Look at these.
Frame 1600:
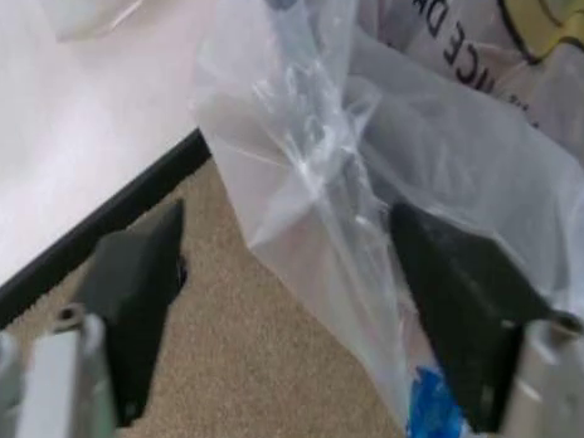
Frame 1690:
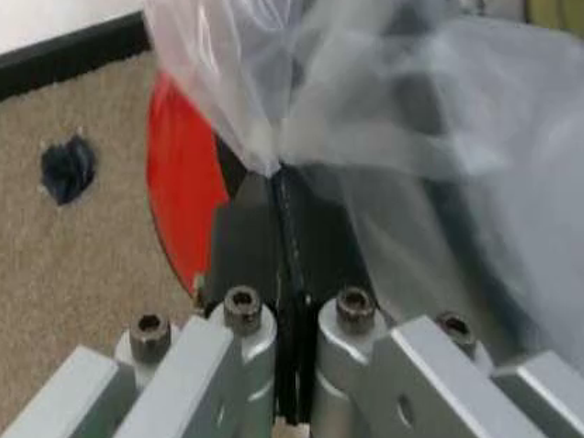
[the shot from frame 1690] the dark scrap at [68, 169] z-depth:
46.1 centimeters
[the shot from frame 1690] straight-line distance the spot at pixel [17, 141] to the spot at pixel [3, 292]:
12.6 centimeters
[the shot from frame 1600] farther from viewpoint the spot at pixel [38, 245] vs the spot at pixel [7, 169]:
the spot at pixel [38, 245]
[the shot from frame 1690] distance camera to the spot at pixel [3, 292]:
41.1 centimeters
